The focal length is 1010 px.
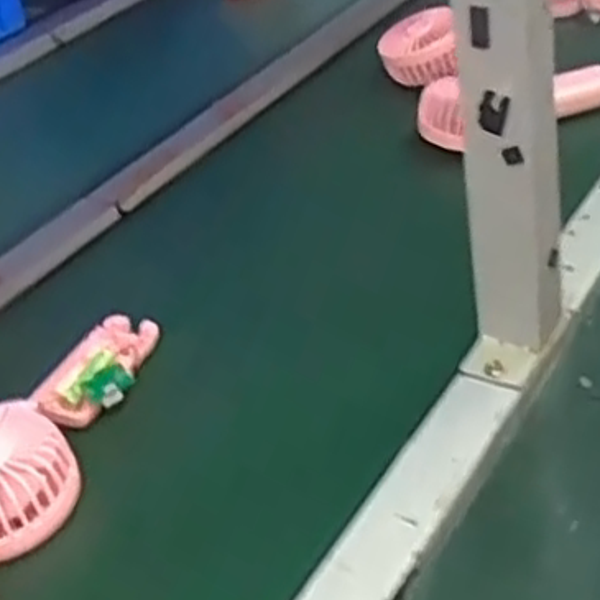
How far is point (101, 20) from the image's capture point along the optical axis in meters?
1.25

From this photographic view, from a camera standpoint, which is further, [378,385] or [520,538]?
[378,385]

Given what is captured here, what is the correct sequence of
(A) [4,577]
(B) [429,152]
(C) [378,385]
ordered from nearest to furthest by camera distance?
(A) [4,577] < (C) [378,385] < (B) [429,152]

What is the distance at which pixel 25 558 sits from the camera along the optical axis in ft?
1.88

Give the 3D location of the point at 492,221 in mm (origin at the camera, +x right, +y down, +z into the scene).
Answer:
(110, -45, 573)

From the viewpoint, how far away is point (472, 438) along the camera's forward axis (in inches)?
22.44

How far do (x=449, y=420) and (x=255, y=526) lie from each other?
0.15 meters

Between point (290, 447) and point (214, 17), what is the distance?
0.76 m

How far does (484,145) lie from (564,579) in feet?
0.74

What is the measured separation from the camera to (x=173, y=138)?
2.950ft

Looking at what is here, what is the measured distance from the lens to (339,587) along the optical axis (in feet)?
1.67

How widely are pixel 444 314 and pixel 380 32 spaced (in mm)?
358

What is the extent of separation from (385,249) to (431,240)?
0.157 feet

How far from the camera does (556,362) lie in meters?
0.60

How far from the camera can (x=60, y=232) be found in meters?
0.85

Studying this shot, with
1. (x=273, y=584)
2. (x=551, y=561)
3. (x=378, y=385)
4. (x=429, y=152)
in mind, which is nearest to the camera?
(x=551, y=561)

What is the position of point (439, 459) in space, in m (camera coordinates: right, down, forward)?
(0.077, 0.088, 0.563)

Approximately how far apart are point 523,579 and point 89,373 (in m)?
0.30

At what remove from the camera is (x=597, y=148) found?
897mm

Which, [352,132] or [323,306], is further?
[352,132]

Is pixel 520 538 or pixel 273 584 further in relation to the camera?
pixel 273 584

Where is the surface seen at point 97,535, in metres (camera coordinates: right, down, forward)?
(-0.118, 0.137, 0.609)

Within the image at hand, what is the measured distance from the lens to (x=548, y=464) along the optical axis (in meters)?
0.55
